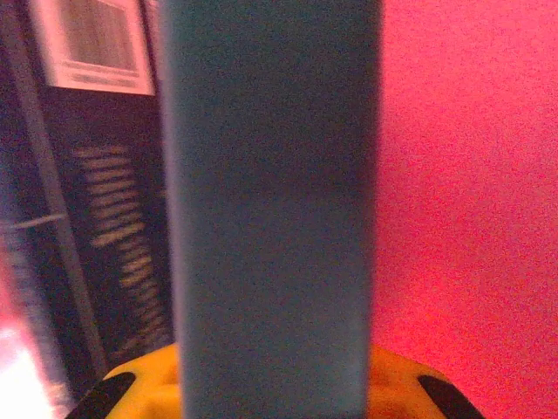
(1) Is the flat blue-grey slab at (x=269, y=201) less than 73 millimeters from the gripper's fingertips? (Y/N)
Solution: Y.
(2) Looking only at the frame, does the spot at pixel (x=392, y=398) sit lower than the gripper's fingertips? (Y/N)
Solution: Y.
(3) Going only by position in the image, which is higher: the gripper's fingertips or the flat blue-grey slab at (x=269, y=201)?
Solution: The flat blue-grey slab at (x=269, y=201).
